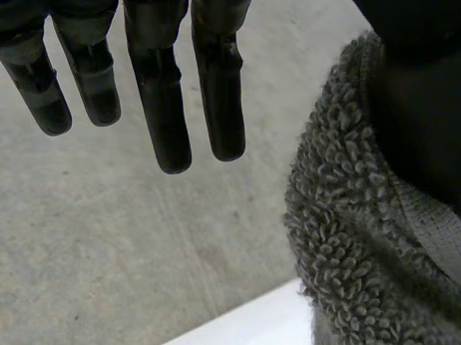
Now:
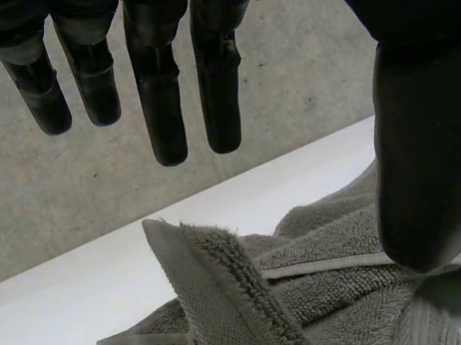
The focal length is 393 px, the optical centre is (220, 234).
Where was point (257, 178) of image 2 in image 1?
[249, 318]
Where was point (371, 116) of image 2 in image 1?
hidden
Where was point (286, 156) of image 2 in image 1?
[282, 288]
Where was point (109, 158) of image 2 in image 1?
[91, 298]
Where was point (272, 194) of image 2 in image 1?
[261, 344]
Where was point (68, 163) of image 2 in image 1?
[47, 305]
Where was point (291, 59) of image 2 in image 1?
[281, 191]
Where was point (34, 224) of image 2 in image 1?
out of view
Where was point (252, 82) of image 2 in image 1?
[242, 215]
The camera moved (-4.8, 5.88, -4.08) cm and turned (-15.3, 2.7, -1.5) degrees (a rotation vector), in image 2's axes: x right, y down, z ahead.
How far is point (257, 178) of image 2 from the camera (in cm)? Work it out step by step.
In image 1: (249, 318)
Lens distortion: small
Corrected for the turn = (249, 318) rotated by (15.3, -2.7, 1.5) degrees = (229, 212)
Parallax in y = 212 - 178 = 34 px
Pixels from centre = 212 - 234 = -22 px
Depth = (focal length × move down - pixels from centre × move ahead) / parallax = (393 × 5.88 - (-22) × (-4.08)) / 34 = (2310.84 - 89.76) / 34 = 2221.08 / 34 = 65.3 cm
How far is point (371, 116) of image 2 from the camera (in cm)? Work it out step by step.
In image 1: hidden, so can't triangulate
Depth by eye ≈ 80.0 cm
